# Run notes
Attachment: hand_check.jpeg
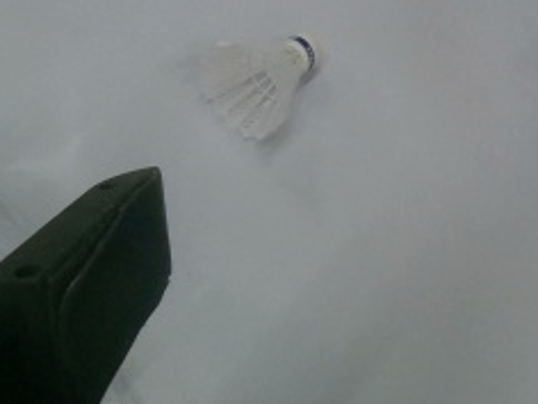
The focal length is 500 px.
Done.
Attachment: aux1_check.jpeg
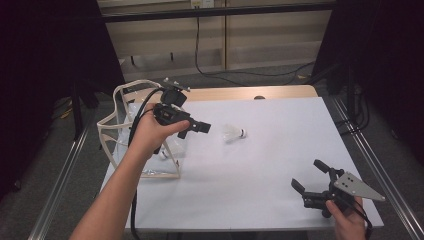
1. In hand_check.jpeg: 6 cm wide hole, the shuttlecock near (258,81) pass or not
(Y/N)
N.
